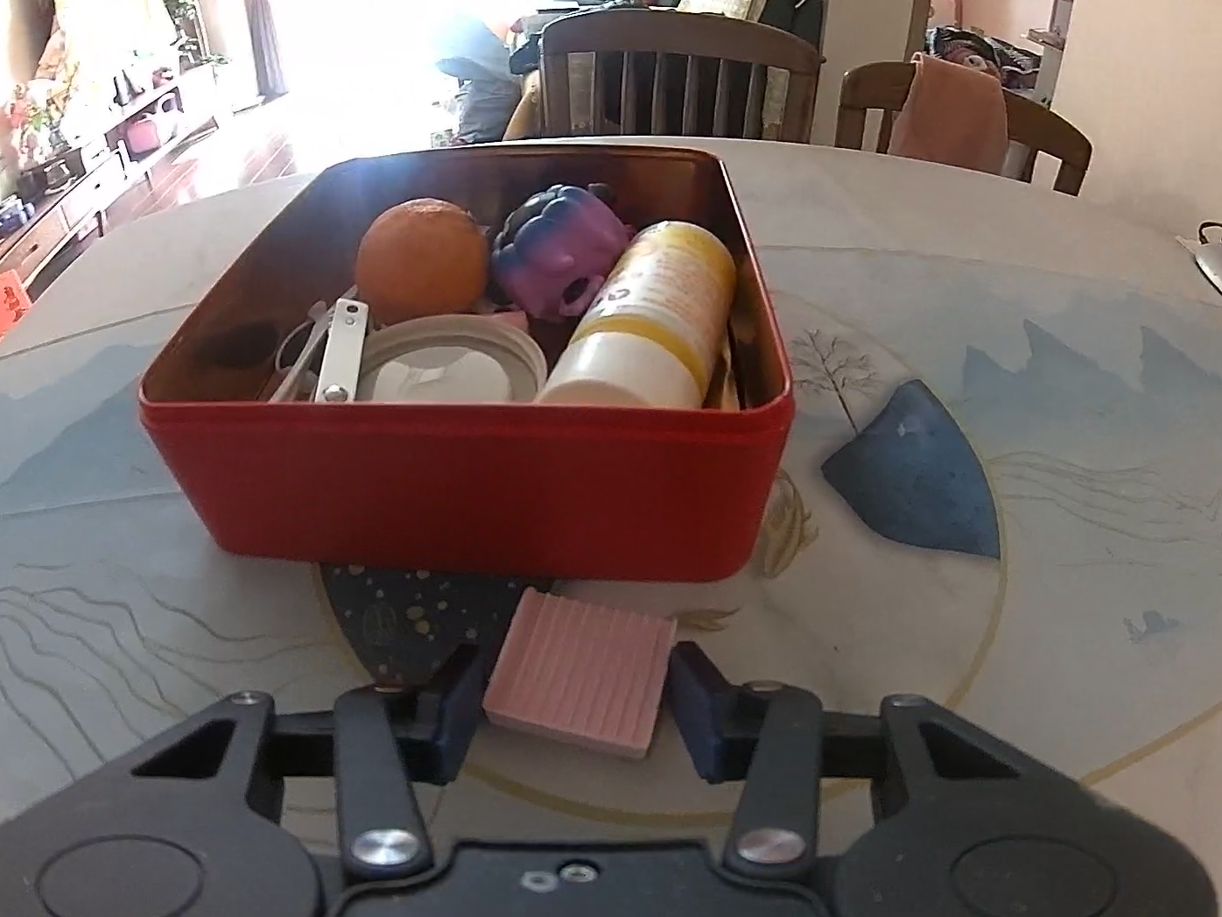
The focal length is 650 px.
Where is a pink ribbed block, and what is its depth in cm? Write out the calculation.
Location: (580, 671)
Opposite edges: (563, 741), (595, 602)
Apparent size = sqrt((595 - 563)^2 + (741 - 602)^2) = 143 px
Physical size ≈ 3.5 cm
Depth = focal length * physical size / apparent size = 650 * 3.5 / 143 = 15.9 cm
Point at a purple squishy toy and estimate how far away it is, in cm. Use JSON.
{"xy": [559, 257], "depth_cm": 22.2}
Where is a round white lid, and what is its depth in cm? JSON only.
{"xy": [445, 364], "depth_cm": 20.8}
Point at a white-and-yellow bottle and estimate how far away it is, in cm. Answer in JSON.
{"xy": [646, 322], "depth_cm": 18.0}
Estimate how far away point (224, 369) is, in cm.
19.9
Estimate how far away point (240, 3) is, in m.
2.81
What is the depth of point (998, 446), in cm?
22.5
